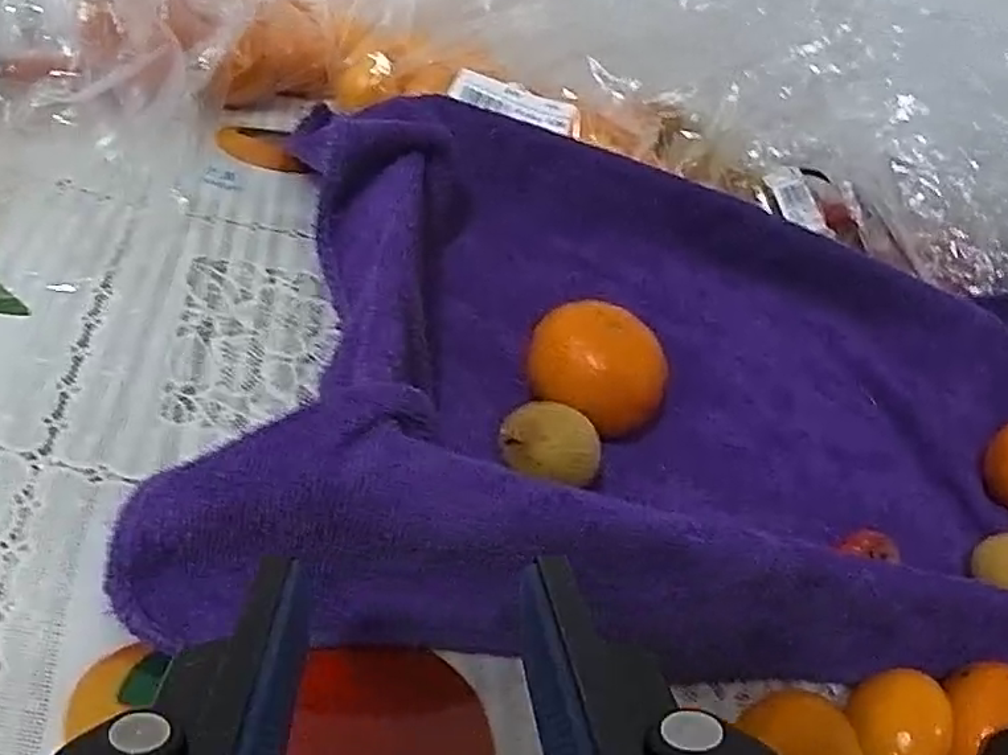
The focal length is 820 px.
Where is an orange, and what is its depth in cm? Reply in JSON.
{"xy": [598, 357], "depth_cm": 21.9}
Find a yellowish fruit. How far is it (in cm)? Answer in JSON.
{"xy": [546, 442], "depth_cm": 19.7}
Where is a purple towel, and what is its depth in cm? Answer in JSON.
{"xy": [840, 393], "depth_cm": 29.8}
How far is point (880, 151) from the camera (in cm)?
39.1
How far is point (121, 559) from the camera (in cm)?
14.7
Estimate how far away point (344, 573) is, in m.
0.153
